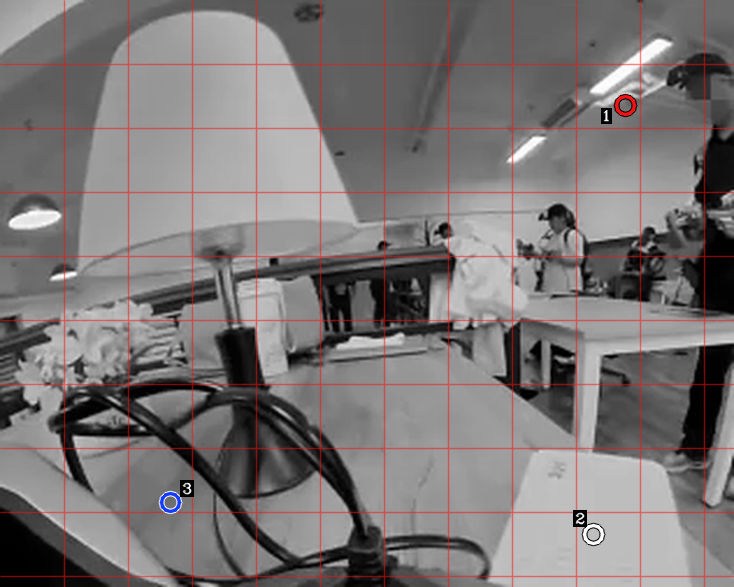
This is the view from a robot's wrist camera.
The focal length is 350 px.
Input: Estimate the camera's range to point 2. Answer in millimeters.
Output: 125
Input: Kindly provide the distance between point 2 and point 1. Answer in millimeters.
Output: 5331
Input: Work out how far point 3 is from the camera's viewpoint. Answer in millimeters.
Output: 238
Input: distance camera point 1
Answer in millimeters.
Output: 3722
